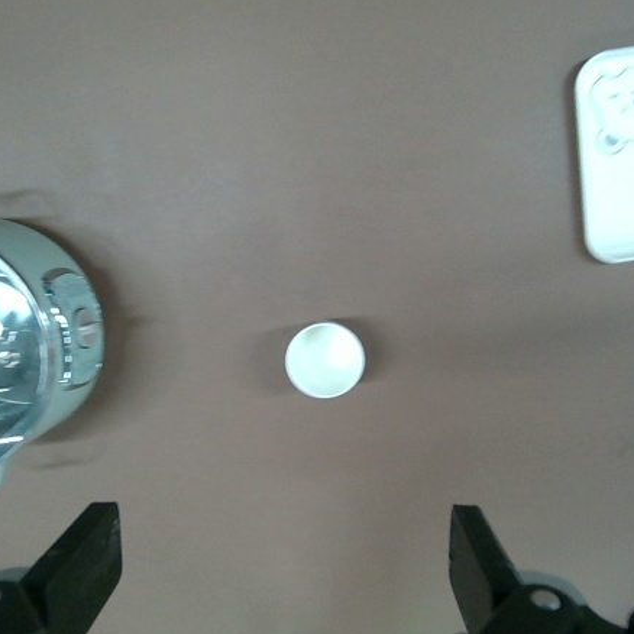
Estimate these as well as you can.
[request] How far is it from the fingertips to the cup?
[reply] 0.394 m
